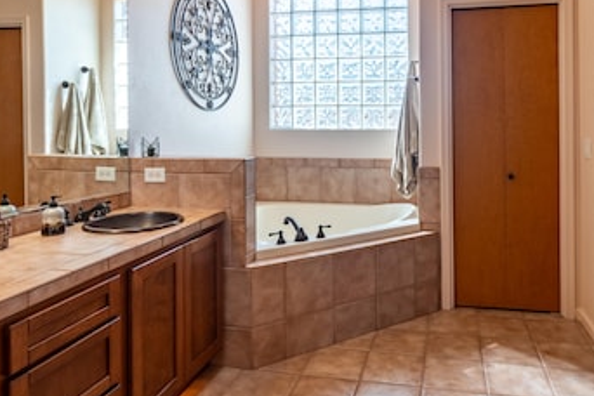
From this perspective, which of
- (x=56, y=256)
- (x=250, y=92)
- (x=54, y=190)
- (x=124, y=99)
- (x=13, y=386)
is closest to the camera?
(x=13, y=386)

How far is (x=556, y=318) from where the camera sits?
11.3 feet

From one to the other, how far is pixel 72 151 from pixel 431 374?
2.03m

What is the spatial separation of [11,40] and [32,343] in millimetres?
1236

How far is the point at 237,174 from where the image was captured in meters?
2.62

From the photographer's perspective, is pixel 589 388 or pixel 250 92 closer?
pixel 589 388

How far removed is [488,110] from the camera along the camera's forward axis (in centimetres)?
347

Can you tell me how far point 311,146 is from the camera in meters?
4.56

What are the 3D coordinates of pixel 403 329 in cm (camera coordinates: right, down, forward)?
(64, 78, 331)

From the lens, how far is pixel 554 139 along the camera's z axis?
3.40m

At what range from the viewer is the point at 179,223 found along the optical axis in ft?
7.87

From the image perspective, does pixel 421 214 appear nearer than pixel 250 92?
Yes

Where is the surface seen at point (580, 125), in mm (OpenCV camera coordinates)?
(1753, -452, 3244)

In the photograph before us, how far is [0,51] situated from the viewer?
205cm

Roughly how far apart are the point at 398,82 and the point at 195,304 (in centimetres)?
273

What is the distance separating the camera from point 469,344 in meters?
3.08

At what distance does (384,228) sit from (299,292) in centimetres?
79

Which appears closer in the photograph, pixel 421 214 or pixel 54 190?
pixel 54 190

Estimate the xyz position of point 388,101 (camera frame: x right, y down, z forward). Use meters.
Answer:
(0.77, -0.82, 4.41)

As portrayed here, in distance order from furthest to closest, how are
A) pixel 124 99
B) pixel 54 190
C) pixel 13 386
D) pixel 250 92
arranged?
pixel 250 92
pixel 124 99
pixel 54 190
pixel 13 386

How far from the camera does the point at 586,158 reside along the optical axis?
3.19 meters

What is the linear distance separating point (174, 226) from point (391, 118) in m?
2.59

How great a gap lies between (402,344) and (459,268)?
2.66ft
